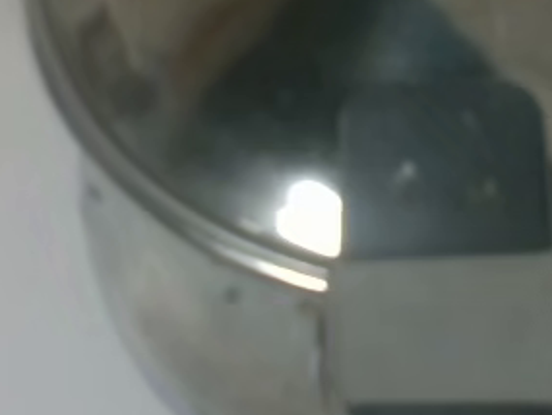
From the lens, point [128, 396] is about 25.9 centimeters away.
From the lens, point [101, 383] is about 25.9 centimeters away.
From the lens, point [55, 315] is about 26.0 centimeters away.
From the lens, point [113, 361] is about 26.0 centimeters away.
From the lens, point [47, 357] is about 25.9 centimeters away.
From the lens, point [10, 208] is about 26.4 centimeters away.
